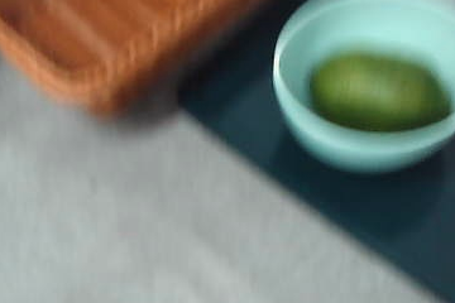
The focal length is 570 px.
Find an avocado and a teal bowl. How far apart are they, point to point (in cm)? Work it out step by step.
Avocado: pixel (369, 92), depth ~ 34.2 cm
Teal bowl: pixel (406, 18), depth ~ 36.9 cm
Offset across the image ~ 6.4 cm
Depth offset = 36.9 - 34.2 = 2.7 cm
Straight-line distance = sqrt(offset across the image**2 + depth offset**2) = sqrt(6.4**2 + 2.7**2) = 6.9 cm
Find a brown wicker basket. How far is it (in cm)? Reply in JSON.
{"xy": [91, 39], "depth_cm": 46.6}
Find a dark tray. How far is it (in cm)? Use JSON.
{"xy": [454, 220], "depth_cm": 34.1}
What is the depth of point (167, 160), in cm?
40.6
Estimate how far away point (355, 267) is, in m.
0.344
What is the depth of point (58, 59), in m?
0.464
